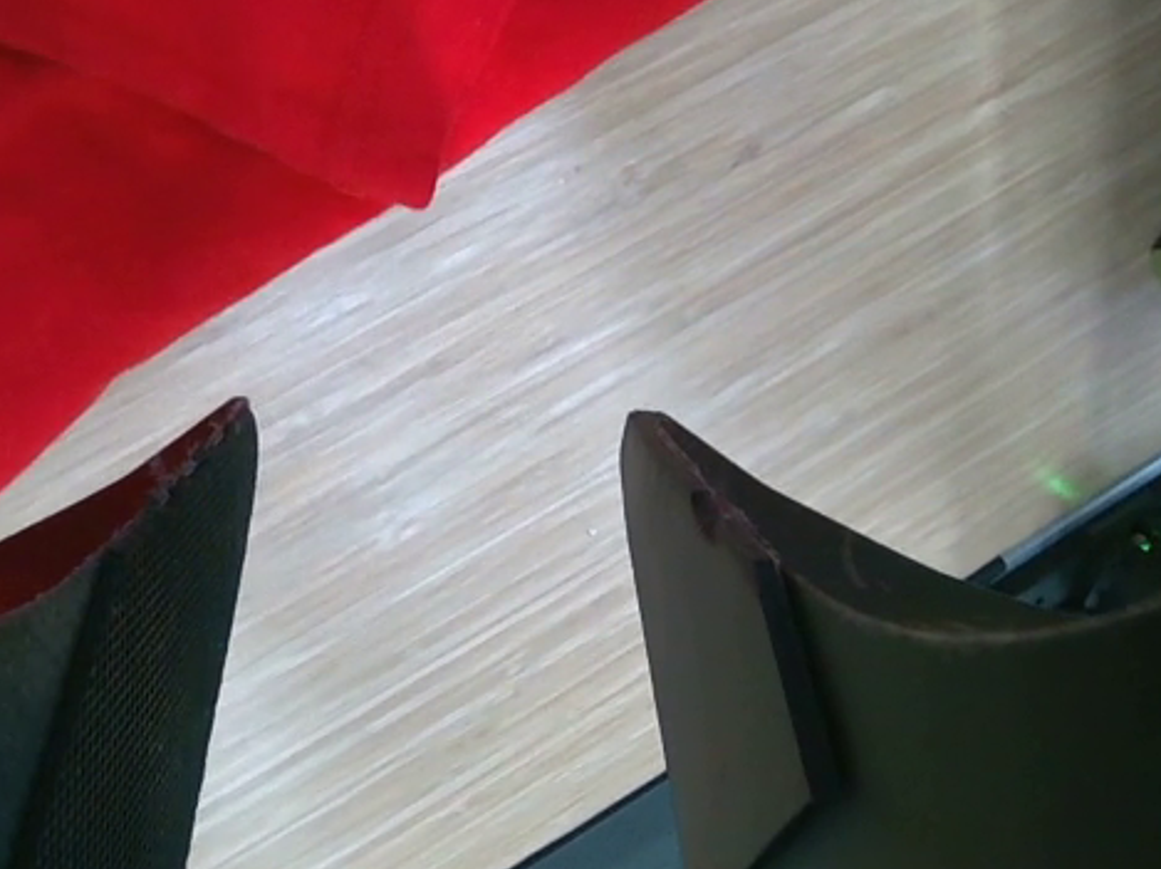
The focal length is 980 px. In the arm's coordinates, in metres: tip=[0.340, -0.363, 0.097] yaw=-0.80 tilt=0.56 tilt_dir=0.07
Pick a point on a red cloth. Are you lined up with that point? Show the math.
Red cloth: pixel (77, 11)
Spot straight below the gripper: (312, 233)
Offset right in the image ≈ -0.042 m
Offset up in the image ≈ 0.055 m
Image right, in the arm's axes = (cos(yaw), sin(yaw)) = (cos(-0.80), sin(-0.80)) = (0.697, -0.717)
Image up, in the arm's axes = (-sin(yaw), cos(yaw)) = (0.717, 0.697)
Move = offset right × image right + offset up × image up = -0.042 × (0.697, -0.717) + 0.055 × (0.717, 0.697) = (0.010, 0.068) m
Goal = tip + move = (0.340, -0.363) + (0.010, 0.068) = (0.350, -0.295) m
Distance to move = √(0.010² + 0.068²) = 0.069 m
Lined up (within 0.02 m)? 0.069 ≥ 0.02, so no
